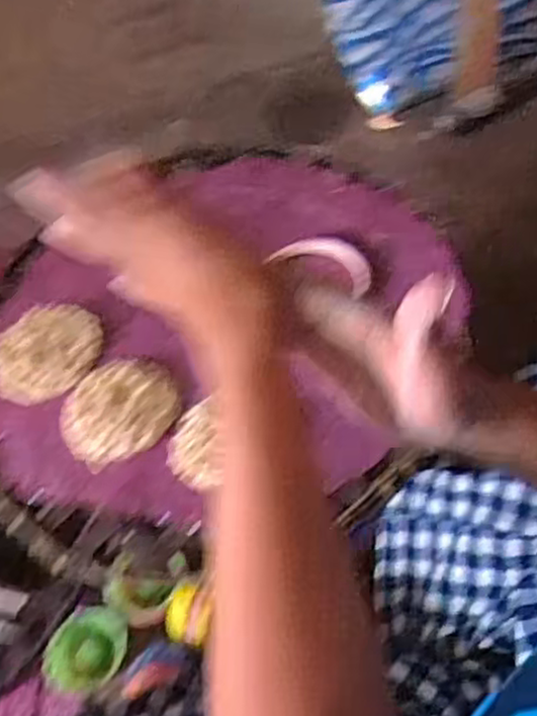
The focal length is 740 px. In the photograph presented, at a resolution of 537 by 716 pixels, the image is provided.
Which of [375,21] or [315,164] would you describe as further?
[375,21]

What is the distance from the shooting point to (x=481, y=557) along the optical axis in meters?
0.517

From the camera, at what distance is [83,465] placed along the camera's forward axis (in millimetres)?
524

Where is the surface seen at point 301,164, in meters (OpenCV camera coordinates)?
(0.030, -0.173, 0.648)

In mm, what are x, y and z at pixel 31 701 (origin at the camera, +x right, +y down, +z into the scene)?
(-194, 283, 644)

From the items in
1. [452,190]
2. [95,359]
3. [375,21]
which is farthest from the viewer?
[452,190]

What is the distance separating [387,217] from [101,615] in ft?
1.357

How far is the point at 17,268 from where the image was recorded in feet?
2.062

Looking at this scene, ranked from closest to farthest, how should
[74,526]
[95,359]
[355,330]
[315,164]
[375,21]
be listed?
[355,330] < [74,526] < [95,359] < [315,164] < [375,21]

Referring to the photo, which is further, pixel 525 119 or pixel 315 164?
pixel 525 119

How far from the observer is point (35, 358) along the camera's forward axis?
57.5cm

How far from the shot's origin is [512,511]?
0.510 meters

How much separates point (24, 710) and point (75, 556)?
24.1 centimetres

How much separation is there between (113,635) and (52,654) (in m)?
0.052

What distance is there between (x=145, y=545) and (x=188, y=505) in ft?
0.119

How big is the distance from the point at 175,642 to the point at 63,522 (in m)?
0.174

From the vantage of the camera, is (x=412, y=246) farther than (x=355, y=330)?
Yes

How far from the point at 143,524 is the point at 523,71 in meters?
0.757

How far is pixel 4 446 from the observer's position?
0.546 meters

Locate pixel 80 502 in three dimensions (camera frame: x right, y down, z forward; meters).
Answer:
(-0.124, 0.095, 0.506)

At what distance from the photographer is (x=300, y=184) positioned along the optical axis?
62.2 cm

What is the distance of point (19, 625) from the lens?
59.3cm

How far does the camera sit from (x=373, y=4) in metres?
0.875
